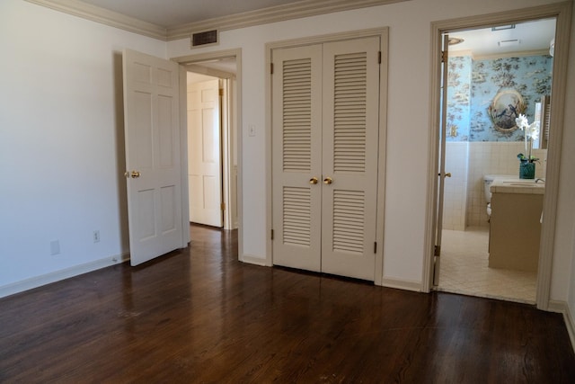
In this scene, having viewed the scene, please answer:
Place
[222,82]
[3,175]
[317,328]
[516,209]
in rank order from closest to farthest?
[317,328] < [3,175] < [516,209] < [222,82]

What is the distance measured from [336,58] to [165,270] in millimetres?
2540

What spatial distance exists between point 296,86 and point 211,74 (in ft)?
6.23

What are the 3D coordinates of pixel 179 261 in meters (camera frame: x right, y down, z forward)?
(-1.14, 0.73, 4.20)

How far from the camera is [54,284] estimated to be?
3.46 metres

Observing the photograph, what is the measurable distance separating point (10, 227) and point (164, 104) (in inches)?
73.1

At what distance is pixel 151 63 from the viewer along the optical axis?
4.05 meters

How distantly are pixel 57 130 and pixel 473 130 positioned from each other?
5.46m

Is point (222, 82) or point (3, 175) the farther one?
point (222, 82)

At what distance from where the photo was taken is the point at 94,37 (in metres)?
3.75

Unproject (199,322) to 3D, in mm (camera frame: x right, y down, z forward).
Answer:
(-602, 895, 2742)

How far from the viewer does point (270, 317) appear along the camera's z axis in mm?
2816

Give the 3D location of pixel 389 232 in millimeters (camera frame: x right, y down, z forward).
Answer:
(871, 345, 3410)

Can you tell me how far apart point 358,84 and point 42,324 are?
118 inches

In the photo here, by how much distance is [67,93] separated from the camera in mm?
3543

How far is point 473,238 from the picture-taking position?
209 inches

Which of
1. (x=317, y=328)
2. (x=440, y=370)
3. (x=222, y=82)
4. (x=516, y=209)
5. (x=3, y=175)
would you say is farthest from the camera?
(x=222, y=82)

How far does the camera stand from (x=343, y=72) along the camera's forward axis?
3469mm

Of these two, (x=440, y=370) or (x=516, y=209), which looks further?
(x=516, y=209)

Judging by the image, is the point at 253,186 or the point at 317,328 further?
the point at 253,186

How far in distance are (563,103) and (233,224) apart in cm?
419

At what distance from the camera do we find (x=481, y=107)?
19.4 feet

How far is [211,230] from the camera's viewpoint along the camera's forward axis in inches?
223
